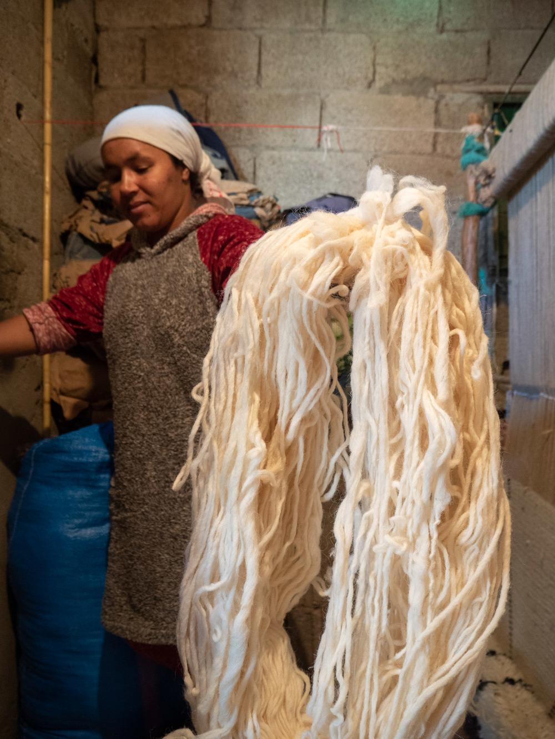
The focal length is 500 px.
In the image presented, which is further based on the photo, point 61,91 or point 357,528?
point 61,91

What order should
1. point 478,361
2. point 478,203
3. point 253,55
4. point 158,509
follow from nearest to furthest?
point 478,361, point 158,509, point 478,203, point 253,55

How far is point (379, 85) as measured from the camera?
157cm

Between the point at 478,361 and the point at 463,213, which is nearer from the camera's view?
the point at 478,361

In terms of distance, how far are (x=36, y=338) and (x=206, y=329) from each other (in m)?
0.39

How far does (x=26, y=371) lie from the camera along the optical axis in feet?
3.93

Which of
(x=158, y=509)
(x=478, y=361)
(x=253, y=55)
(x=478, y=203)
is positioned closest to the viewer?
(x=478, y=361)

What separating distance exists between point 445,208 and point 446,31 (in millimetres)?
1446

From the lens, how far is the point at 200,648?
52cm

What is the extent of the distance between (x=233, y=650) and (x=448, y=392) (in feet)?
1.06

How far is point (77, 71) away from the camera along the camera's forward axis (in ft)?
4.85

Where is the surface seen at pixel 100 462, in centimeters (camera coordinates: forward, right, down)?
(107, -38, 20)

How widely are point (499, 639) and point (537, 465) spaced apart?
0.44m

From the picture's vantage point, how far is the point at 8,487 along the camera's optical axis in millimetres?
1132

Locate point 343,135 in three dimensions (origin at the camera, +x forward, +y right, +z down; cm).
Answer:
(156, 21, -74)

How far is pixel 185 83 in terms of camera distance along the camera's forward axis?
1.60m

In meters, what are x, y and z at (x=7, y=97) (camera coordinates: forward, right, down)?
(1.11, -0.60, -0.61)

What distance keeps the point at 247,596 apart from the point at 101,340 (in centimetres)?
83

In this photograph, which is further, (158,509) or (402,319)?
(158,509)

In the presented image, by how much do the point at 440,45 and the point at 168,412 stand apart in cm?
148

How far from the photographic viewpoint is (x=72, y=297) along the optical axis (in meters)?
0.98

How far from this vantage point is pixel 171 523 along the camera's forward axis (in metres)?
0.81

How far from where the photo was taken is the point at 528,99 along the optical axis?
0.86 m
